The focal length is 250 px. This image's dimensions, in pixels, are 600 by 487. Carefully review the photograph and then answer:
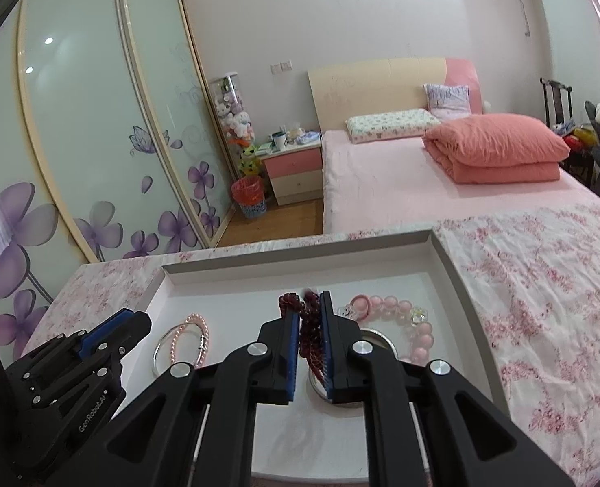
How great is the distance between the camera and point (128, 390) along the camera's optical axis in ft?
0.601

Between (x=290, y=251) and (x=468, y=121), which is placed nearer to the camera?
(x=290, y=251)

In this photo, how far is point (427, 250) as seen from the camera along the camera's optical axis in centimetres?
23.1

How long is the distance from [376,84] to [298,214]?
1.237 m

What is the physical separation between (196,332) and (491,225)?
0.372 m

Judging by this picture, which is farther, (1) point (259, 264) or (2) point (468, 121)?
(2) point (468, 121)

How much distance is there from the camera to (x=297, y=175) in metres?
1.893

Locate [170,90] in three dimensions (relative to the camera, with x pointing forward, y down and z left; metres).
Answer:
(1.352, -1.061, 0.924)

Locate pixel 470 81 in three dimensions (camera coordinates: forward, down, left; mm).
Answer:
(1435, -1379, -1448)

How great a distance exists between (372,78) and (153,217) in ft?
6.102

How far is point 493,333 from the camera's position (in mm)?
152

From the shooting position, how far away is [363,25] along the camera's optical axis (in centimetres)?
140.0

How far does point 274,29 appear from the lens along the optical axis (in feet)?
4.891

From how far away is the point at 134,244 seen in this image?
42.59 inches

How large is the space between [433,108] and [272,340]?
213.5 cm

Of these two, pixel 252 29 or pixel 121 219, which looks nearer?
pixel 121 219

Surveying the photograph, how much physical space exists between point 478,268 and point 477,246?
1.36 inches

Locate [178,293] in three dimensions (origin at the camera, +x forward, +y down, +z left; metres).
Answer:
(0.292, 0.065, 0.156)

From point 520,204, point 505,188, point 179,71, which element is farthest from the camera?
point 179,71

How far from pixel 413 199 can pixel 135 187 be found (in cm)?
135.7

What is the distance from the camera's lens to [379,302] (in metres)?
0.202

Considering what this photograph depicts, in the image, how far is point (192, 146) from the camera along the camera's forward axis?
1641mm

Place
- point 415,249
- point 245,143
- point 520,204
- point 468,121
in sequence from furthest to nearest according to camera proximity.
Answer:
1. point 245,143
2. point 468,121
3. point 520,204
4. point 415,249
